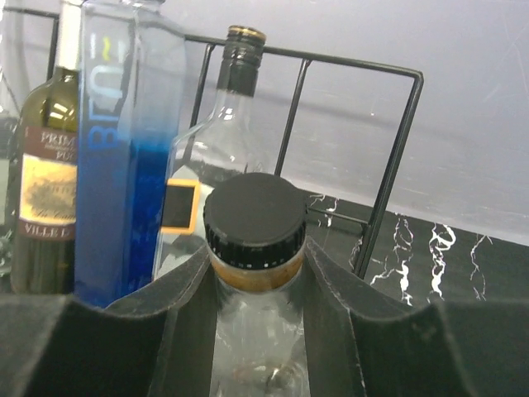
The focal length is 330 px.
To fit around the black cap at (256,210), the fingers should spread 31 mm.
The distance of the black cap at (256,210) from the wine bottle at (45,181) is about 261 mm.
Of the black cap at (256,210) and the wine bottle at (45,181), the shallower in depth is the black cap.
